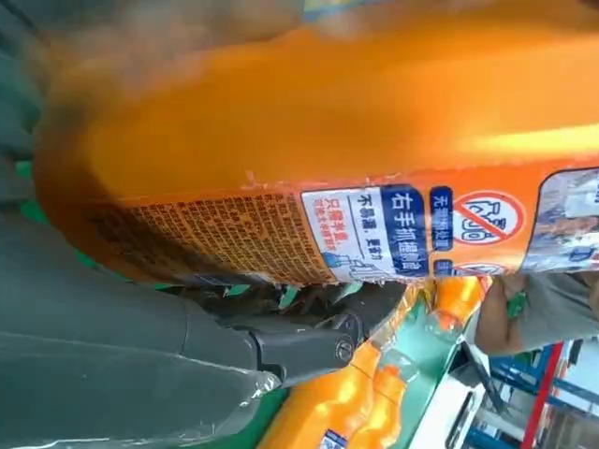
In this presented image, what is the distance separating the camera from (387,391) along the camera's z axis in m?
0.466

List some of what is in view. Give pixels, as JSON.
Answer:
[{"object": "bottle", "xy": [385, 123]}]

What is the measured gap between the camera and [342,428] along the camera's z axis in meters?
0.376

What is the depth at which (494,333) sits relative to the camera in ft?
3.160

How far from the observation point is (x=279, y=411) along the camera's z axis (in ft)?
1.232

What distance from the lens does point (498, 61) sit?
8.1 cm

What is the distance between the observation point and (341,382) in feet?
1.257
